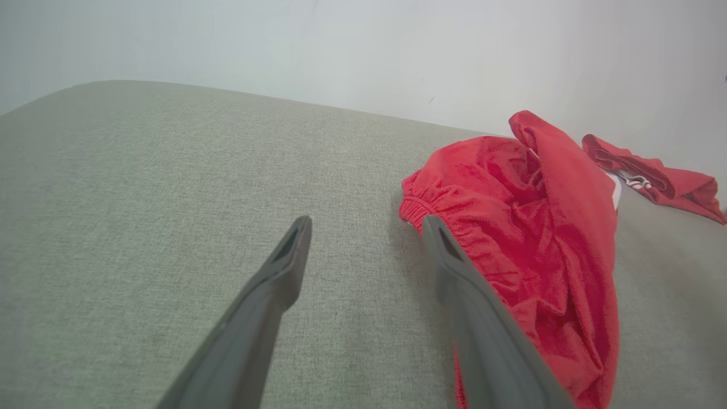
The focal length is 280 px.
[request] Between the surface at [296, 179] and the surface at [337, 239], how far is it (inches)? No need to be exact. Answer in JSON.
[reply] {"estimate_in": 3}
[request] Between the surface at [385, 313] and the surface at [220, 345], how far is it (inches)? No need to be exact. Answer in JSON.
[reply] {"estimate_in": 5}
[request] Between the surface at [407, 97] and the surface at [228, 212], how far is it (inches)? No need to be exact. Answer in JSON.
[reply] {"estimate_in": 21}
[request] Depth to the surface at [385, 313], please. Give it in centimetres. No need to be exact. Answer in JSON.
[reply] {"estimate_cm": 18}
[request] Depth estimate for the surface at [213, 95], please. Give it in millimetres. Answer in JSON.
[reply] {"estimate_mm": 373}
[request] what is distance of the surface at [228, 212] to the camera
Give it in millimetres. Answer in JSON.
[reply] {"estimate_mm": 207}
